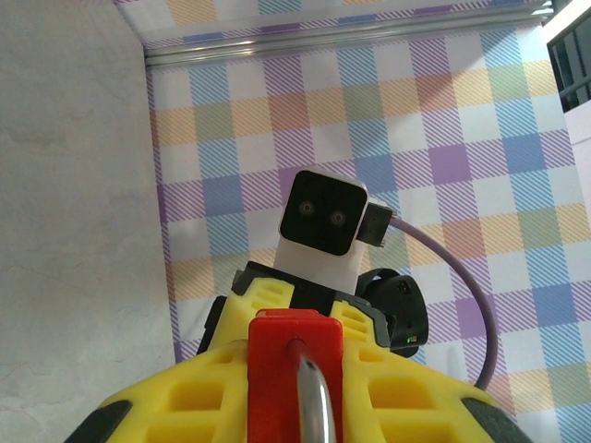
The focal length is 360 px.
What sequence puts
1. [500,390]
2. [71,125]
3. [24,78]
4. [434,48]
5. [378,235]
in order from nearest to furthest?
[378,235] → [24,78] → [71,125] → [500,390] → [434,48]

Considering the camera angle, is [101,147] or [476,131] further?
[476,131]

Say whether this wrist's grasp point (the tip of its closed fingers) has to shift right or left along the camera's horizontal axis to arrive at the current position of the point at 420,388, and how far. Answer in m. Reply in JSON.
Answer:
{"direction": "right", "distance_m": 0.025}

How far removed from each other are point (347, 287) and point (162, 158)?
0.727 metres

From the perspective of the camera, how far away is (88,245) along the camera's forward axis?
44.0cm

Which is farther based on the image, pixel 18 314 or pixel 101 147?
pixel 101 147

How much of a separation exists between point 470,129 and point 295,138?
0.413 metres

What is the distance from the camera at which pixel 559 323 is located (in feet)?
2.646

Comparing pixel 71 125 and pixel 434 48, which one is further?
pixel 434 48

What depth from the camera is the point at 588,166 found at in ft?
7.025

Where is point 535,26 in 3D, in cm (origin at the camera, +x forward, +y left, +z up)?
(87.6, -59.8, 48.0)

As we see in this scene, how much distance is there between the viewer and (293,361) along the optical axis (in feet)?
0.244

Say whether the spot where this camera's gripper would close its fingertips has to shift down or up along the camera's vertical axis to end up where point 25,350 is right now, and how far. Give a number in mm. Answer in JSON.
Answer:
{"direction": "down", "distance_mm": 76}

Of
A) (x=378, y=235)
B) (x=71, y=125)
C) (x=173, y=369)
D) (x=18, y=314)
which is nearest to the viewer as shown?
(x=173, y=369)

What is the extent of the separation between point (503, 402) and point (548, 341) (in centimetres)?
17.2

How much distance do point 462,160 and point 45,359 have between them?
0.854 meters

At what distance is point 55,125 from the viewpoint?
0.405 metres

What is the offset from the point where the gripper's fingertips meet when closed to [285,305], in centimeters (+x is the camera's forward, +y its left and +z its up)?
(6.8, 0.3, -0.2)

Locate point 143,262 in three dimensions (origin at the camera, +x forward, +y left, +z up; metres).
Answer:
(0.610, 0.247, -0.067)

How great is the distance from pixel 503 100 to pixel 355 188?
85.9 cm

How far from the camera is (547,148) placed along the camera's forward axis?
0.845 meters

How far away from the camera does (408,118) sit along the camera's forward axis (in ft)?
2.788

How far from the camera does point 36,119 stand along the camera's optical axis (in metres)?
0.372

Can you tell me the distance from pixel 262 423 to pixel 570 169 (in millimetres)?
1026

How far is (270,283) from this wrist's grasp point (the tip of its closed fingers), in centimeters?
8.5

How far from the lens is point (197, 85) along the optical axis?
0.848 meters

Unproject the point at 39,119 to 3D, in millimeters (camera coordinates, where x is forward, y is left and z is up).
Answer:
(377, 264, 109)
